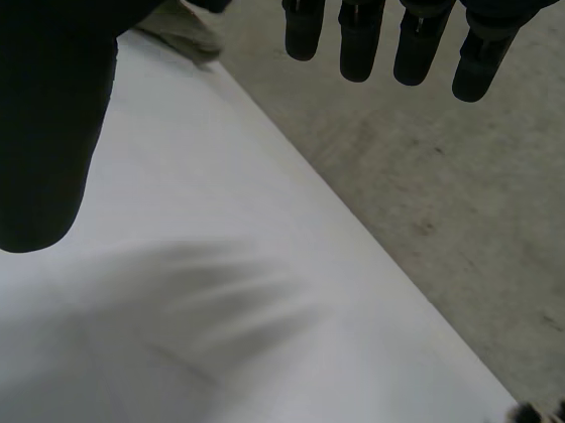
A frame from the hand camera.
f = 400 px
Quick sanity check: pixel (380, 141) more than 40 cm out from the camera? yes
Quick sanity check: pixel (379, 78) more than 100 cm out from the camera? no
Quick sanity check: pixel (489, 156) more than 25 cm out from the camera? yes
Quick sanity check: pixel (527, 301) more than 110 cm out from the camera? no
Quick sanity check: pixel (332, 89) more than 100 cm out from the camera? no
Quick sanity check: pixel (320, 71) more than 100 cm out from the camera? no
